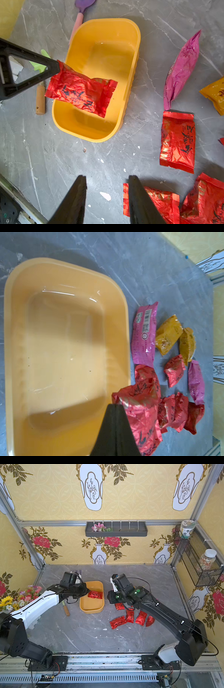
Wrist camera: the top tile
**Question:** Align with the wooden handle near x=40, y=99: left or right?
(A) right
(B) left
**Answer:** (B)

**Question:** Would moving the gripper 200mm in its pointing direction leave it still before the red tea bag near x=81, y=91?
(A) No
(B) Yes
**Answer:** (A)

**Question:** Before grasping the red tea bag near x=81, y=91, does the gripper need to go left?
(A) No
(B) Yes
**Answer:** (B)

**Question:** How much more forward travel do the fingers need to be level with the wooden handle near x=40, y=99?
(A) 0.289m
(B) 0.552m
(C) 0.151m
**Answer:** (A)

